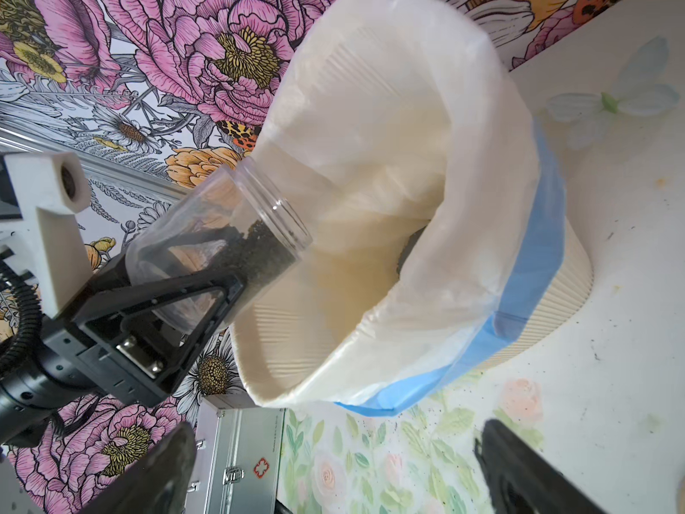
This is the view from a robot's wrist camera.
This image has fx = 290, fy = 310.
Given point column 196, row 229 and point column 601, row 345, return the one farther from the camera.

Point column 601, row 345.

If I'm looking through this camera, how far away is point column 626, row 441? Roughly is fine.

10 inches.

Taking point column 427, row 33 as the closer one, how much farther is point column 358, row 496? Roughly is fine.

13 inches.

Tell me the distance from the camera to point column 177, row 72. Roughly is fine.

18 inches.

Let me check the distance from point column 601, row 345 to point column 140, row 491. Roughly is fine.

15 inches.

Any idea how far point column 196, row 229 is from point column 626, row 441? Roughly is fine.

16 inches.

Please determine how far apart point column 177, row 72 and point column 358, row 496 are. Roughly is fine.

28 inches.

quick q: point column 140, row 491 under 1.3 inches from the cam? Reply YES or NO.

NO.

